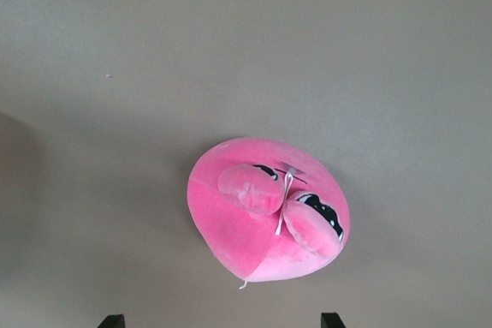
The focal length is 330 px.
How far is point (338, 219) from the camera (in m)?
0.276
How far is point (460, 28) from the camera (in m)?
0.384
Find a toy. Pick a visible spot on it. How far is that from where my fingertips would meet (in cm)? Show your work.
Where the fingertips would meet: pixel (224, 319), depth: about 16.4 cm
Toy: pixel (269, 210), depth: about 25.2 cm
Forward = object depth - fingertip depth = 25.2 - 16.4 = 8.8 cm
Right of the fingertips: about 2.9 cm
Down from the fingertips: about -5.1 cm
Straight-line distance = sqrt(forward^2 + right^2 + down^2) = sqrt(8.8^2 + 2.9^2 + (-5.1)^2) = 10.6 cm
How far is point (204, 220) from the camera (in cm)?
33.9
